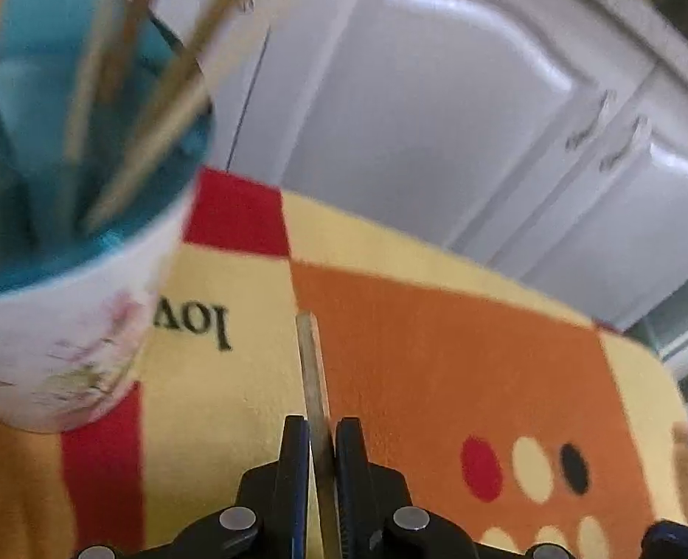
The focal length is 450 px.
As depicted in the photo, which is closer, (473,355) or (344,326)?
(344,326)

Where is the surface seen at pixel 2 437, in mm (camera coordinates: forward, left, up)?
(138, 140, -61)

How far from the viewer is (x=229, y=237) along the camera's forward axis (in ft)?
0.83

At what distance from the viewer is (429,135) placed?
1.846ft

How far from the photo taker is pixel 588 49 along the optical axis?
441 millimetres

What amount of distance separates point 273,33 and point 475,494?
19.06 inches

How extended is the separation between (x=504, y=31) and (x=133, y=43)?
456mm

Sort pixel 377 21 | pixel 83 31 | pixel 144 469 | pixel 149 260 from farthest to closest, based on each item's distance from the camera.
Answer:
pixel 377 21 > pixel 144 469 > pixel 83 31 > pixel 149 260

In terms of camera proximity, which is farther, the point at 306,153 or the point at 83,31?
the point at 306,153

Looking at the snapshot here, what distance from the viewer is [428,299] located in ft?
0.92

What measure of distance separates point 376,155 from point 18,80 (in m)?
0.50

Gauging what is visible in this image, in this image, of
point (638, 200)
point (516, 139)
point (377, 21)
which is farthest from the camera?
point (638, 200)

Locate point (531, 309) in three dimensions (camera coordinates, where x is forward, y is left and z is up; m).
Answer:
(0.320, -0.140, -0.020)

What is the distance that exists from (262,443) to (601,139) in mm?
594

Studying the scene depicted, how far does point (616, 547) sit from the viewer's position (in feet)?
0.71

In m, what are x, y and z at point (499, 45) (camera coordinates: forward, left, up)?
(0.457, -0.182, 0.275)

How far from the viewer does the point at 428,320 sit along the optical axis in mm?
270

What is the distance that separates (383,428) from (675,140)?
63.3cm

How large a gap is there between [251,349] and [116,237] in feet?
0.44

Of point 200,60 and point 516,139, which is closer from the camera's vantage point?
point 200,60

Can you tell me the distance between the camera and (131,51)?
0.12 m

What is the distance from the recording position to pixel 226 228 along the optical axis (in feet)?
0.84

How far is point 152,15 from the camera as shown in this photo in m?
0.12
